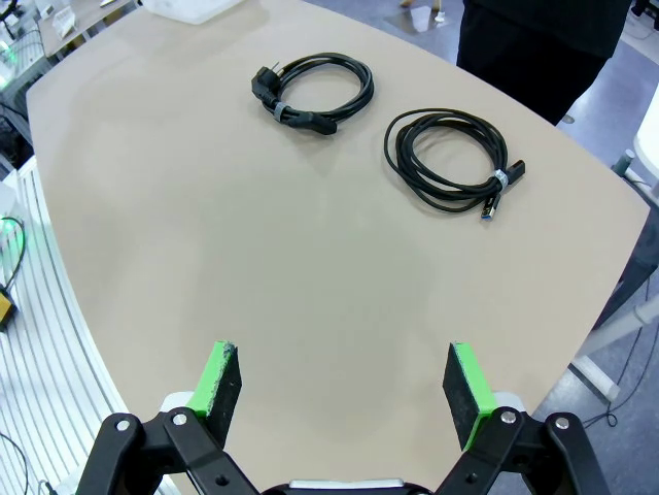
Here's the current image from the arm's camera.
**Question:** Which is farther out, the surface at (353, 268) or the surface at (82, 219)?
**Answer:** I'd go with the surface at (82, 219).

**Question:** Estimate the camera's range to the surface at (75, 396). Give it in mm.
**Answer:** Approximately 471 millimeters.

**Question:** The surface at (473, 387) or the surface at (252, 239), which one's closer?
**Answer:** The surface at (473, 387) is nearer the lens.

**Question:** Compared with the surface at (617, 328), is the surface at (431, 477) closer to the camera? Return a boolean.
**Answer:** True

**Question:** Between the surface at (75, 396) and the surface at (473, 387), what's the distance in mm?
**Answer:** Somewhere around 612 millimeters.

